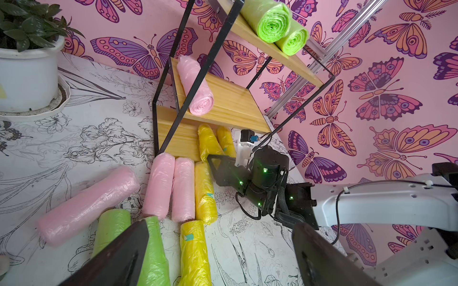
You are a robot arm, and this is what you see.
**Nudging the pink roll at (75,213) so it sits nearer the image's vertical centre line means moving it which way, right or left? Answer in JSON.**
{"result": "right"}

**Suppose a hand presses on the camera-view left side of the green roll at (268,15) and shoves it sideways; will the green roll at (268,15) go away from the gripper or toward the gripper? Answer in JSON.**
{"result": "away from the gripper"}

**Along the image's horizontal, which way should someone push the pink roll at (75,213) to move it toward the yellow roll at (193,244), right or left? Answer in JSON.**
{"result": "right"}

**Suppose the green roll at (268,15) is pushed on its left side, camera view. Does it slide toward the yellow roll at (193,244)? Answer in JSON.**
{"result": "no"}

